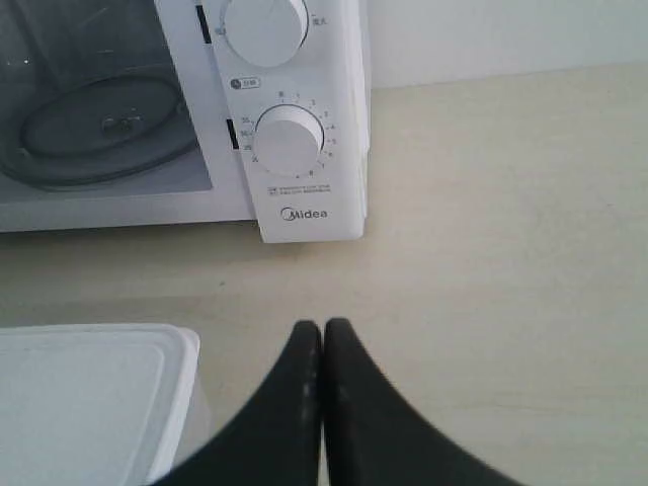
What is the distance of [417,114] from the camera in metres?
0.598

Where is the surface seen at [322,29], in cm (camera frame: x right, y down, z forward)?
(0.0, -11.0, 28.8)

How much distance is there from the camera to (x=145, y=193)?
42.8cm

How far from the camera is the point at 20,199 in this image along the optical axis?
0.455 meters

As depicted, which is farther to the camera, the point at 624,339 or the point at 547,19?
the point at 547,19

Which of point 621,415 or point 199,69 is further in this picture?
point 199,69

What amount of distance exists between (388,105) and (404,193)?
0.203 metres

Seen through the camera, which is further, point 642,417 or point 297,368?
point 642,417

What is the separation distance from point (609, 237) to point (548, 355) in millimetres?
133

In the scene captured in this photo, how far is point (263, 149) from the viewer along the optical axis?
0.329 m

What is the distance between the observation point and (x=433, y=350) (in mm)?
321

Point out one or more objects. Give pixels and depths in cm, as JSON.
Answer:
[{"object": "dial panel", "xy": [339, 167], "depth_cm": 34.5}]

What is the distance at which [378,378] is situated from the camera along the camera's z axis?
0.294 feet

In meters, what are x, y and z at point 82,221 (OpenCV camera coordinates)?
(-0.218, 0.000, 0.458)

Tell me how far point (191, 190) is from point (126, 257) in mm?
91

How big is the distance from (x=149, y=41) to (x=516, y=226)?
0.498 m

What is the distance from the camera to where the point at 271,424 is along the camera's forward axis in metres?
0.074

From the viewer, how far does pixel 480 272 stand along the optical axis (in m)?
0.372
